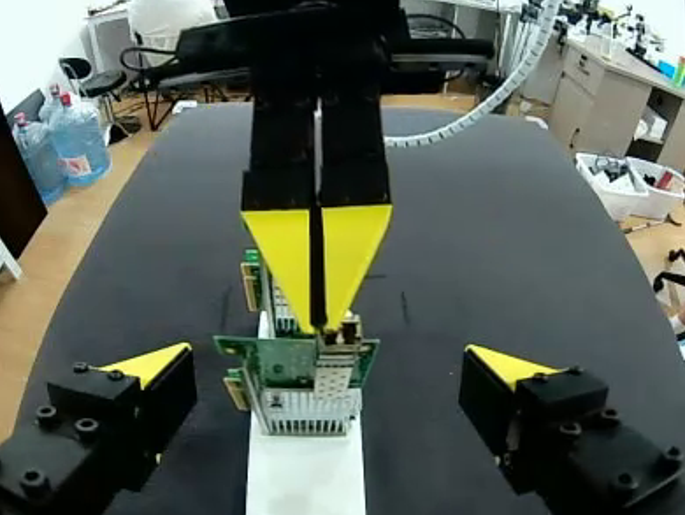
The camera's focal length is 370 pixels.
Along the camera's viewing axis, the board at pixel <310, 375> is seventeen centimetres out.
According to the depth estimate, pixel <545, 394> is seven centimetres from the camera.
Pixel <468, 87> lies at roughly two hundred fifty-one centimetres from the camera.
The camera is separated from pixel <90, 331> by twenty-nine centimetres.
